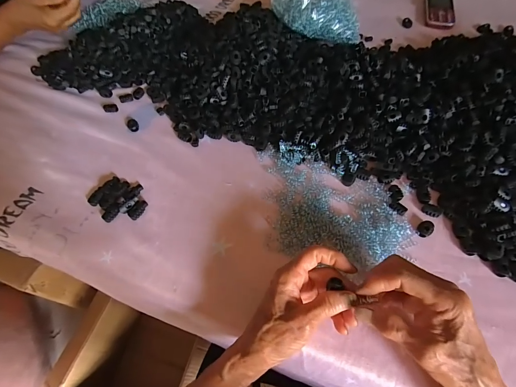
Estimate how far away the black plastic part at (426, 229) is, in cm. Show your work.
Opposite edges: (416, 228), (434, 228)
Actual size ≈ 2.3 cm
Size in pixels = 434 - 416 = 18 px
Focal length ≈ 290 px
Distance = focal length * actual size / size in pixels = 290 * 2.3 / 18 = 37.1 cm
